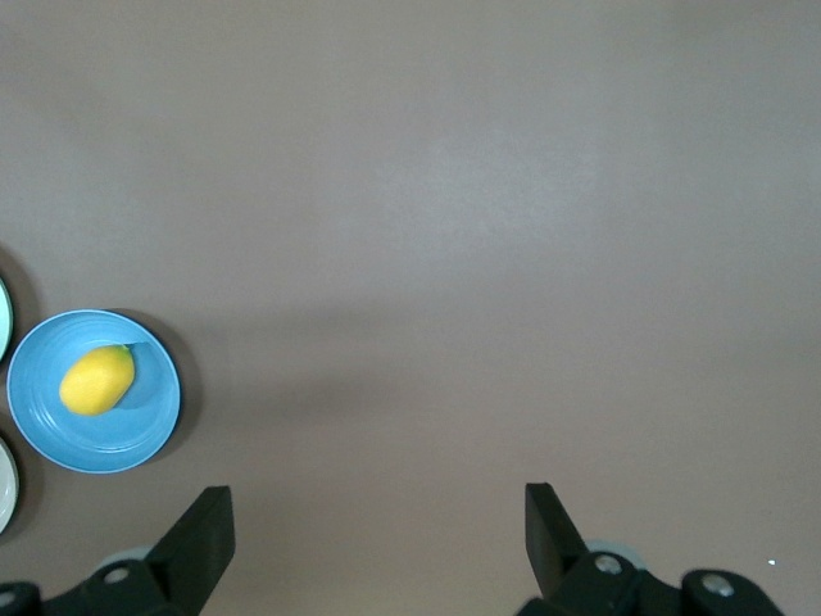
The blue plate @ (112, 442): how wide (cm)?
Just about 20.0 centimetres.
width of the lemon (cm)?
Approximately 6.1 centimetres.
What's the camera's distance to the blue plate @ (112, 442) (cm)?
It's roughly 60.3 centimetres from the lens.
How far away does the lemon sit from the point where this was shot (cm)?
Estimated at 54.3 centimetres.
